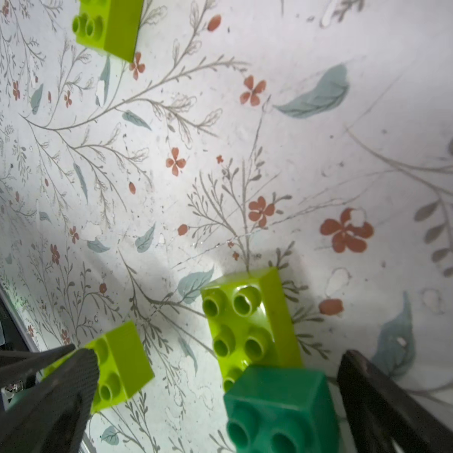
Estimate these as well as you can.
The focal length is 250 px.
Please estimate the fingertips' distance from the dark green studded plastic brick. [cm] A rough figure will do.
3 centimetres.
